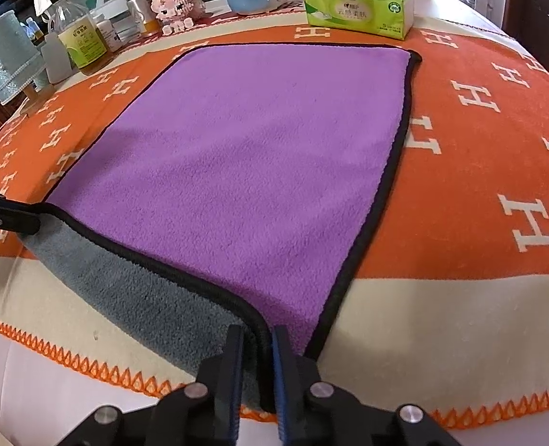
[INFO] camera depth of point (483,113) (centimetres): 20.5
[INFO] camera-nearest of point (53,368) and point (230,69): point (53,368)
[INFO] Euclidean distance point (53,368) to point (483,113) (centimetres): 40.9
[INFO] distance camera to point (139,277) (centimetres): 15.6
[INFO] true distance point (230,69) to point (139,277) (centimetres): 23.9
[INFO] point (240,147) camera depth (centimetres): 21.1
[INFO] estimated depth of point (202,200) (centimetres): 19.0
